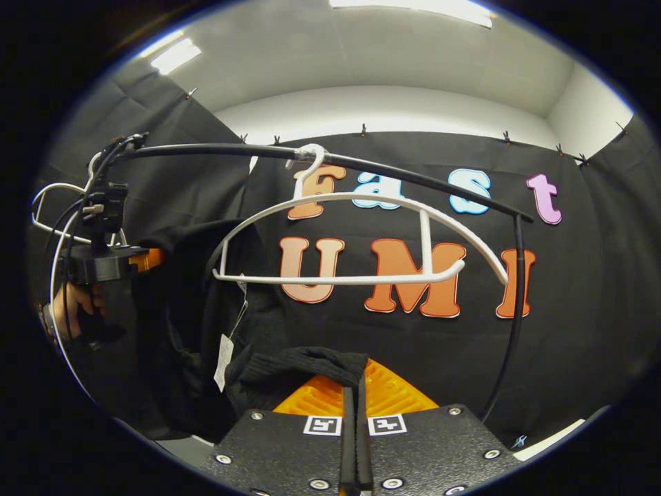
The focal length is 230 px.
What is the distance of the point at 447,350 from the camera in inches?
23.95

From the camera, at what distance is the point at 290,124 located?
1.64m

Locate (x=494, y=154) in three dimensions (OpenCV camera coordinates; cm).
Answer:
(80.0, -54.2, 77.7)

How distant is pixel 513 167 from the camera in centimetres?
71.7

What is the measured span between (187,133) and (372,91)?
1.71 metres

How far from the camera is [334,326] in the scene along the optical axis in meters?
0.80

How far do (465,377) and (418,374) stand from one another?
18.1cm

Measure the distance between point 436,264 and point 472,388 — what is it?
1.875 ft

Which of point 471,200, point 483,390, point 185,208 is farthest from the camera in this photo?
point 185,208

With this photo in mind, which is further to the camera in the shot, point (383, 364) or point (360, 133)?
point (360, 133)

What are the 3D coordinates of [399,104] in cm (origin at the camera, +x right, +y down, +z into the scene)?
(55.5, -141.1, 144.7)

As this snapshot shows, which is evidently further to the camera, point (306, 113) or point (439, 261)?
point (306, 113)

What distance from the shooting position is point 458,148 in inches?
34.29

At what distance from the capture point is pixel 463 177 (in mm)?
818

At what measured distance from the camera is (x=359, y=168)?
29.1 cm

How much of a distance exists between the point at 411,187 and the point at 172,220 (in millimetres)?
1211

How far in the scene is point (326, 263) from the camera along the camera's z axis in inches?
36.50

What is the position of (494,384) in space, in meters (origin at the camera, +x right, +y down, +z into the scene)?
(0.590, 0.575, 0.485)

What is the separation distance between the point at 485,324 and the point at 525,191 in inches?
27.18

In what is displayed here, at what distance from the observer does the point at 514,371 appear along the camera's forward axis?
47.4 cm

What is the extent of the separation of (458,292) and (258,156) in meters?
0.75

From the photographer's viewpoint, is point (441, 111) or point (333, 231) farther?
point (441, 111)

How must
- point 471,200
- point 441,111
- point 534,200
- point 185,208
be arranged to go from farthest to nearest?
point 441,111, point 185,208, point 534,200, point 471,200
